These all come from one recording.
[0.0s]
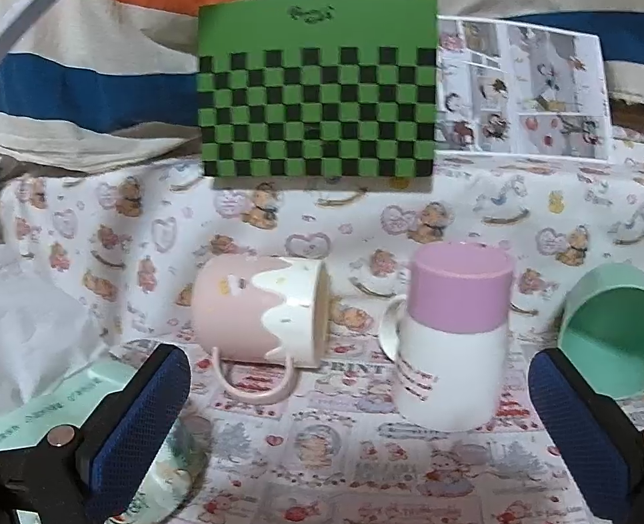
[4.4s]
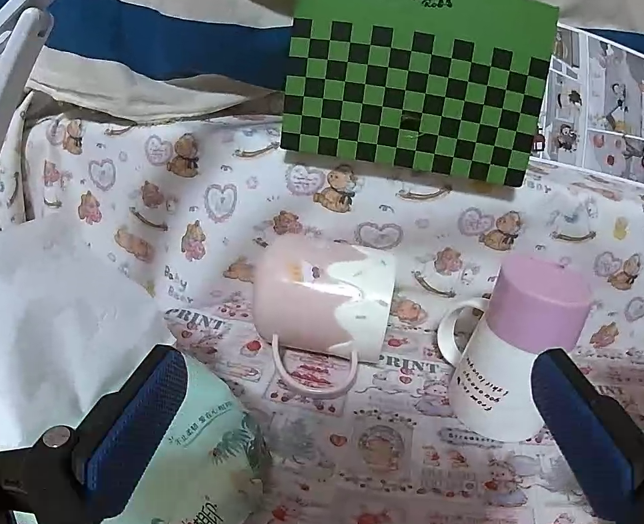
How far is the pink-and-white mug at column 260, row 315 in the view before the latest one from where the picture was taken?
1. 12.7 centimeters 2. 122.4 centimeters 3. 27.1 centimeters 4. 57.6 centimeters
3.
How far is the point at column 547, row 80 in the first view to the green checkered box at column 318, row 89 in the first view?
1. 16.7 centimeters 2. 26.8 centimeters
2.
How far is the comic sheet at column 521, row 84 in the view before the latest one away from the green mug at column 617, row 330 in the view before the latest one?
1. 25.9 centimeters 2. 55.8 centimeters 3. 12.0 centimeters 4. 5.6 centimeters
1.
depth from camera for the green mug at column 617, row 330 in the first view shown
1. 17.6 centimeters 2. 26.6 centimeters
2.
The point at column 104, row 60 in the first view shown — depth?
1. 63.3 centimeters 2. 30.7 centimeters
2.
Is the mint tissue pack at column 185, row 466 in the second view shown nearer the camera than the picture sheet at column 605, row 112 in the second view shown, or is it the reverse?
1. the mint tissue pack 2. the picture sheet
1.
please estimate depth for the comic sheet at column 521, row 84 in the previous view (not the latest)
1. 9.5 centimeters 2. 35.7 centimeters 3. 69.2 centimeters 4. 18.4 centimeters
2.
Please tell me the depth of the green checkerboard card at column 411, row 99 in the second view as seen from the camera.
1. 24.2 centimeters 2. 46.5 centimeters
1.
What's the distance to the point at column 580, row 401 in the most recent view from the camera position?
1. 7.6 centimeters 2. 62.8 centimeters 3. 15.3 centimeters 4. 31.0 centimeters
1.
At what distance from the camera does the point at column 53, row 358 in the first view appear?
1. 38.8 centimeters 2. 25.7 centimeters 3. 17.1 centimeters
3.
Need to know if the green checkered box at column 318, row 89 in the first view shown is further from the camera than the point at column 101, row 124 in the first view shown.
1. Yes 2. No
2.
